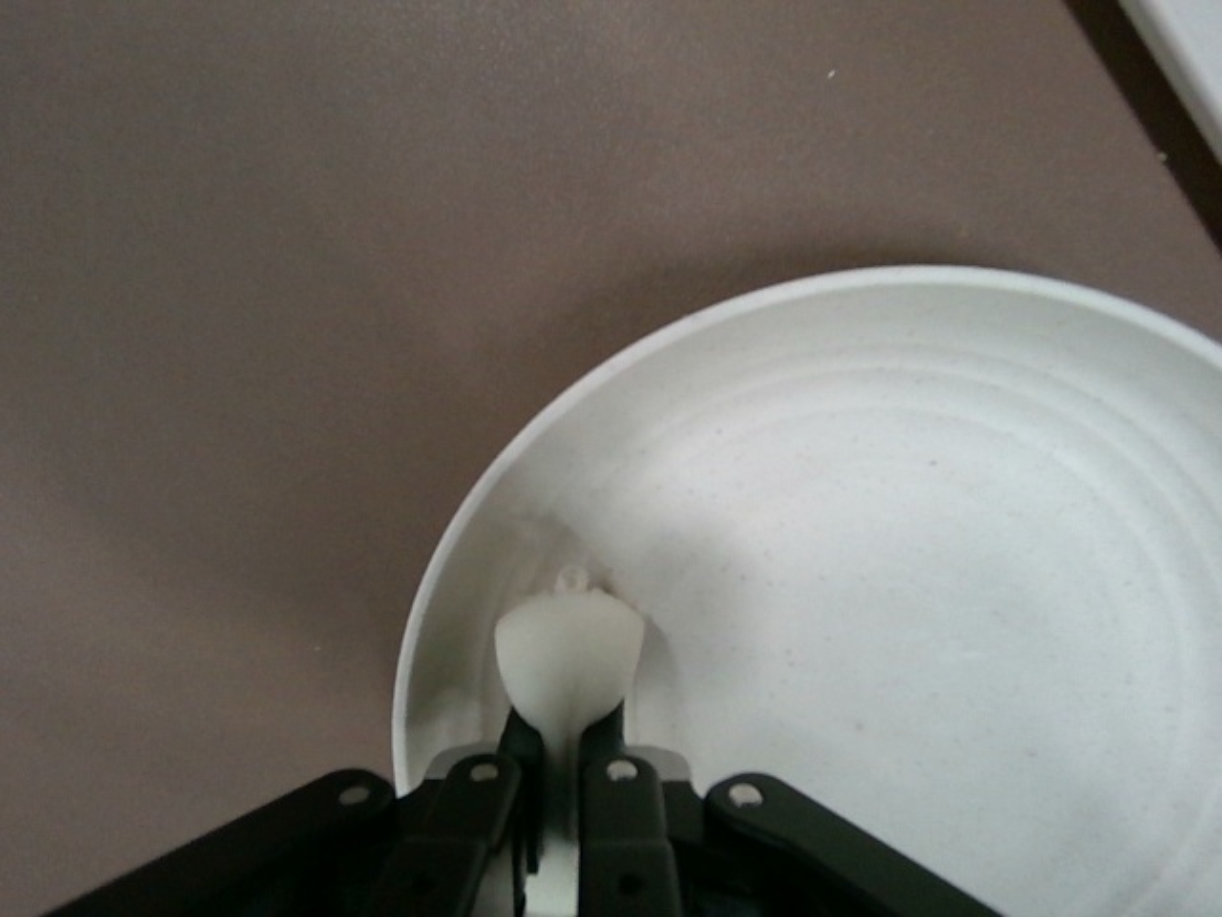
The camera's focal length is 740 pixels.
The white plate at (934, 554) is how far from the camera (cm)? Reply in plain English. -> 15.6cm from the camera.
